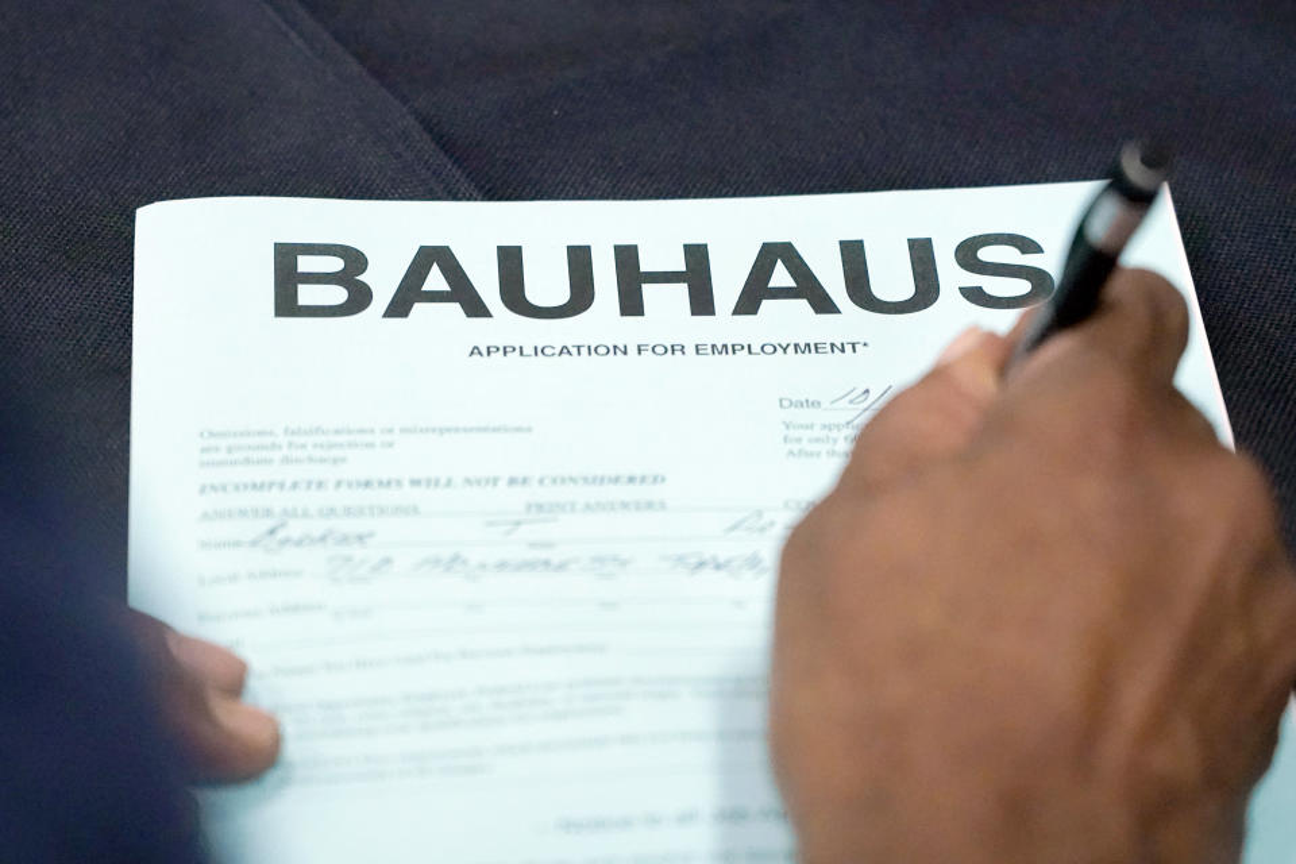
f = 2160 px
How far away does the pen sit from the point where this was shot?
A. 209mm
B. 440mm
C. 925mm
B
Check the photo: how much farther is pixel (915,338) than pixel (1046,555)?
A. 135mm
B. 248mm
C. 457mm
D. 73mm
A
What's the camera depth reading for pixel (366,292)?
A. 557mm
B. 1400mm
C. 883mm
A
